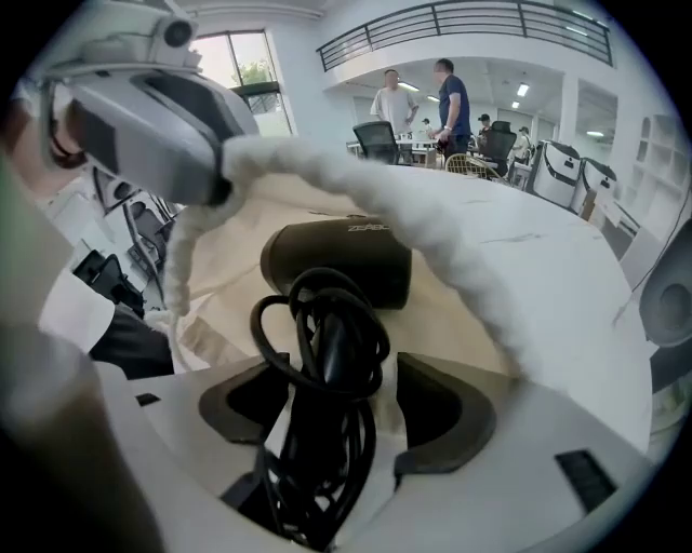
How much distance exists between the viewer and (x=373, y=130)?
4.653ft

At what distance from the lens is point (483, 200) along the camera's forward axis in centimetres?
25.8

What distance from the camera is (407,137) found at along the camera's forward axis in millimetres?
1532

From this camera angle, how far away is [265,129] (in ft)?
9.841

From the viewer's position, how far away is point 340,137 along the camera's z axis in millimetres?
4205

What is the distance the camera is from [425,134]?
56.46 inches

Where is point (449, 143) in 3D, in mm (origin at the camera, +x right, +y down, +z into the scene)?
(1160, -1440, 1326)

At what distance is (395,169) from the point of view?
1.483ft

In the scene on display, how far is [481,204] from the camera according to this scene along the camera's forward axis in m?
0.248
